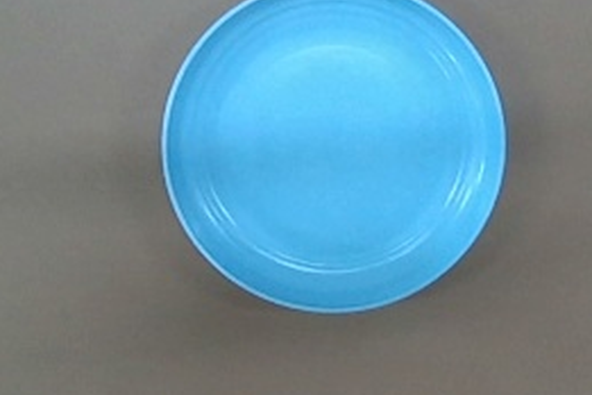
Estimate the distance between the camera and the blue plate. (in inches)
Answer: approximately 20.4 in
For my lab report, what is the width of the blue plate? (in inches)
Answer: approximately 7.7 in
